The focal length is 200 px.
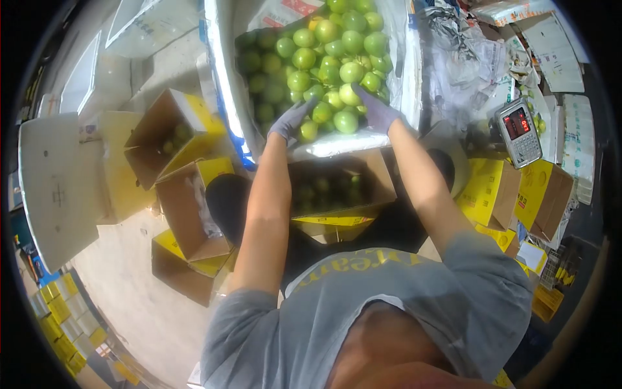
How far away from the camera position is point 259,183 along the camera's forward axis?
35.0 cm

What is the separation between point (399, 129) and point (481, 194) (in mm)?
560

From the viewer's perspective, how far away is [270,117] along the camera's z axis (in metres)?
0.516

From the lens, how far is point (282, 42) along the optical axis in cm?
40.1

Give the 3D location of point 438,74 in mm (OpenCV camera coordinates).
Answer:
(534, -492, 609)

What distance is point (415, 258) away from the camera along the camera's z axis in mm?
224

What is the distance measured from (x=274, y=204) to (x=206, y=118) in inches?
20.41

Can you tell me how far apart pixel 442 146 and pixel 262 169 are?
0.651 metres

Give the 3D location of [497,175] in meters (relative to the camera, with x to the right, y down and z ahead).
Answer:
(0.712, -0.058, 0.513)

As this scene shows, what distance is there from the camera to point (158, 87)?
2.008 feet

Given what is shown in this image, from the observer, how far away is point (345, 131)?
0.477m

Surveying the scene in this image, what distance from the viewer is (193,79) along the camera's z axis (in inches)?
24.79

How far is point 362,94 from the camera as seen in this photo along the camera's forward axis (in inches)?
16.18

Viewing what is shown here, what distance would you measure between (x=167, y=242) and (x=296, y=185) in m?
0.489

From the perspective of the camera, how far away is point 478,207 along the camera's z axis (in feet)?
1.947

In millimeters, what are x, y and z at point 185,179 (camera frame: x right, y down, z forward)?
(-474, -41, 636)

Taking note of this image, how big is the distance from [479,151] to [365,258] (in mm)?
972

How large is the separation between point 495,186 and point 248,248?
830 mm
